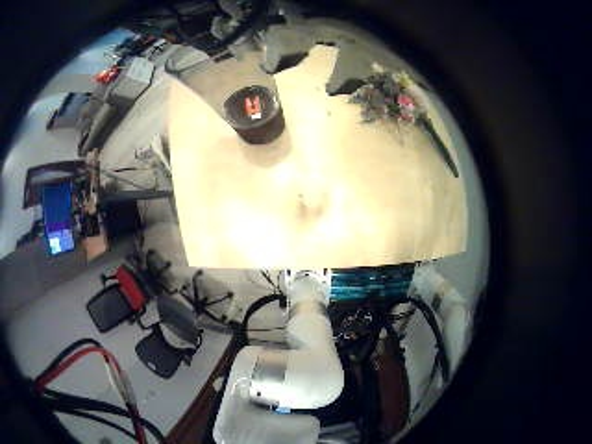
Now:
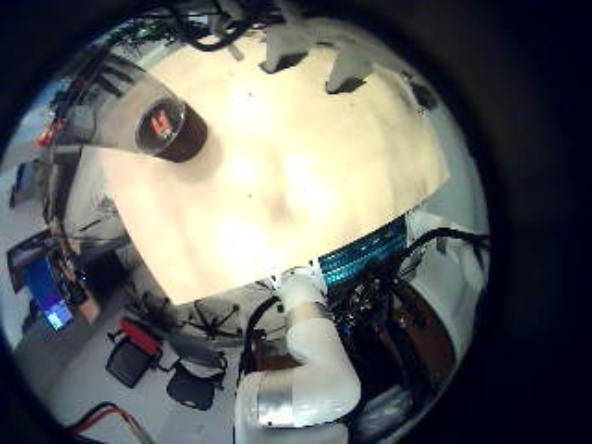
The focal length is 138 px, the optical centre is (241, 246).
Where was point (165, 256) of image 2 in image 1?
[200, 219]
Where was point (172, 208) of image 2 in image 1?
[226, 180]
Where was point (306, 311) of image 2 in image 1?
[311, 307]
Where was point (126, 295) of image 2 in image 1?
[132, 245]
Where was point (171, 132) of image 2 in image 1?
[260, 117]
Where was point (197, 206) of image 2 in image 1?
[248, 186]
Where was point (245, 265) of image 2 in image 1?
[269, 252]
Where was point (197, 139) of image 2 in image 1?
[276, 131]
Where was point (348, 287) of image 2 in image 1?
[346, 309]
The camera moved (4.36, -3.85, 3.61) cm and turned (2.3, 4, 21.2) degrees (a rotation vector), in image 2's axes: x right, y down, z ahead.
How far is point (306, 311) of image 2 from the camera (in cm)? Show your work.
Same point in image 1: (311, 307)
Lens distortion: too large to triangulate
Depth by eye ≈ 23.3 cm
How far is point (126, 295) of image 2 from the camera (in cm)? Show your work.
Same point in image 1: (132, 245)
Lens distortion: too large to triangulate
Depth by eye ≈ 167.5 cm
